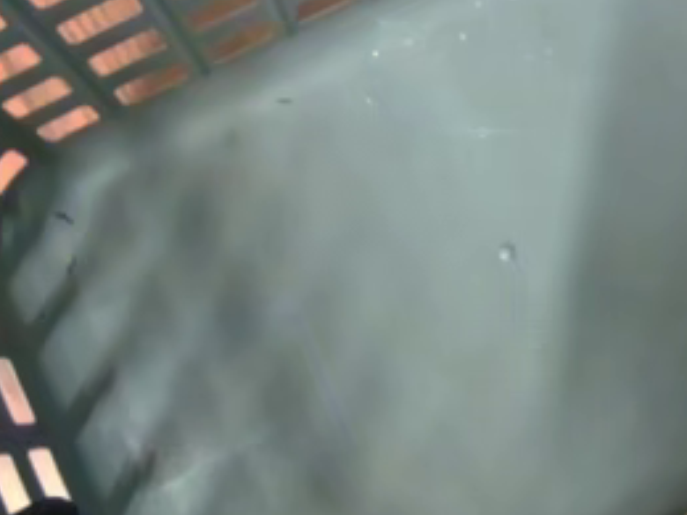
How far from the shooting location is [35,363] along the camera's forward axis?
0.34 metres

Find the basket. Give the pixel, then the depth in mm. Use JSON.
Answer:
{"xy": [495, 297], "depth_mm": 328}

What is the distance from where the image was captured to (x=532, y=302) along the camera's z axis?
325 millimetres

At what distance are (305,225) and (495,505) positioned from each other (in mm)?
129

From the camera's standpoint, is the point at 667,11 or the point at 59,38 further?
the point at 667,11

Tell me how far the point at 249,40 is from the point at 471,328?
13.4 cm

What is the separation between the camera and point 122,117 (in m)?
0.33

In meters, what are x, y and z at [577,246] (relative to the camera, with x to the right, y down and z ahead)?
(0.092, -0.004, 0.327)

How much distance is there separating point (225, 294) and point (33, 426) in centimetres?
8.2

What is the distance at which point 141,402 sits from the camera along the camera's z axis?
0.34 m

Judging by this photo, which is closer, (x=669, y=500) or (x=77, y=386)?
(x=669, y=500)

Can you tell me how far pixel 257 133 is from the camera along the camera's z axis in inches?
13.83

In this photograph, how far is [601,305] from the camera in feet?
1.05

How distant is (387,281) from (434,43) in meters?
0.10

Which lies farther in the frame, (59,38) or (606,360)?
(606,360)

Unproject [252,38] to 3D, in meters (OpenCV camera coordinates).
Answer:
(-0.031, -0.079, 0.316)

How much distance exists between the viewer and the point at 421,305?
331 millimetres

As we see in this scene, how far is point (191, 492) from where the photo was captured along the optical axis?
0.33m
